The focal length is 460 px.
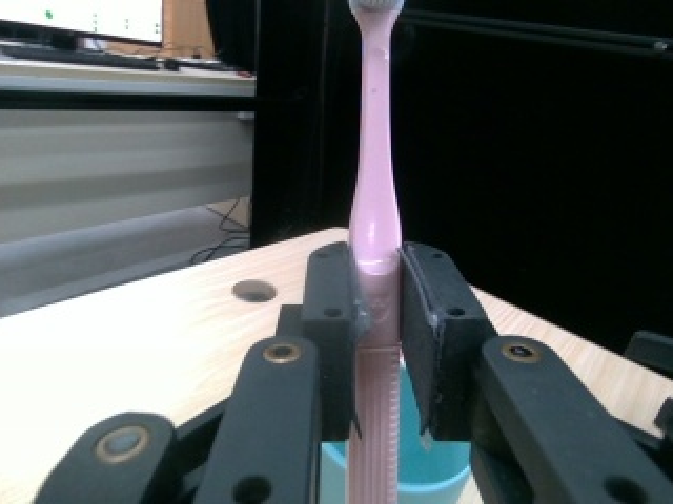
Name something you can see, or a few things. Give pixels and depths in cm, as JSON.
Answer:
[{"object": "handle", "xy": [375, 211], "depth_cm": 8.8}]

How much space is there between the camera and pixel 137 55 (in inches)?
62.57

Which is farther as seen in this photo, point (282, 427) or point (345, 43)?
point (345, 43)

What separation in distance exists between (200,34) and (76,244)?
107.7 cm

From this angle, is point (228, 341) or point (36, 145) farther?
point (36, 145)

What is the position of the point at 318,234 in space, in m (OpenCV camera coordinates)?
(-0.027, -0.027, 0.691)

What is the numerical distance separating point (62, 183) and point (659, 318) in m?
1.578

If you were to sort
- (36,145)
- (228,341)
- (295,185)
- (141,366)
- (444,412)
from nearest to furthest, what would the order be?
(444,412) < (141,366) < (228,341) < (36,145) < (295,185)

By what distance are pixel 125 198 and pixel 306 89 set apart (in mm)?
692

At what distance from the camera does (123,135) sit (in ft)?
4.619

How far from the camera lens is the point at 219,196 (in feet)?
5.934

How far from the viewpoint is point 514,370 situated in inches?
2.56

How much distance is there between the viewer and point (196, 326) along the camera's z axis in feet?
1.421

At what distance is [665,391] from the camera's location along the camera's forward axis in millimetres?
465

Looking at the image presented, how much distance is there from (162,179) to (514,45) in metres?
1.165

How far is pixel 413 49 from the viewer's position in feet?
4.284

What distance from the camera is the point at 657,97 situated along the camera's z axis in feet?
3.068

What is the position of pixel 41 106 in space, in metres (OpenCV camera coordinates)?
(-0.576, -0.285, 0.878)
